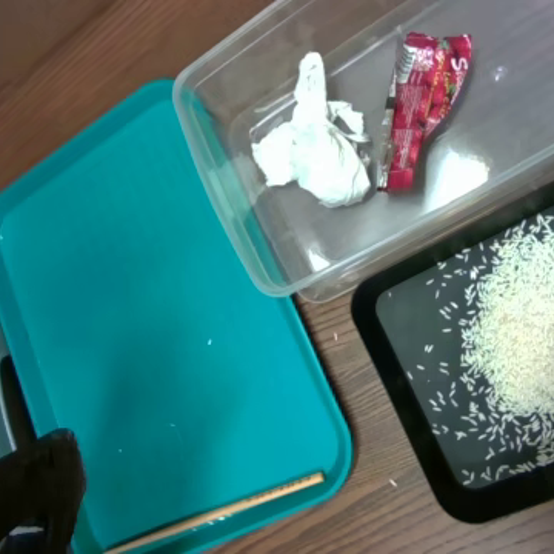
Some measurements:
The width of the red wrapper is 43 mm.
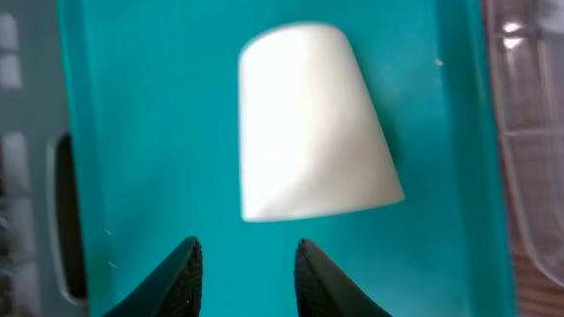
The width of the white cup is 68 mm.
